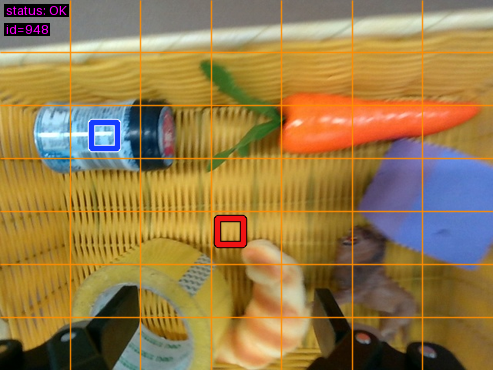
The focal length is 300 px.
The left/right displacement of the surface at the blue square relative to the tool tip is 7.9 cm to the left.
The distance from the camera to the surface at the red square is 24.7 cm.
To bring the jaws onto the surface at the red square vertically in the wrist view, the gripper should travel 1.2 cm up.
